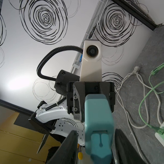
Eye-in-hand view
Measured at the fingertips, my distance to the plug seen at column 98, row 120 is 3 cm.
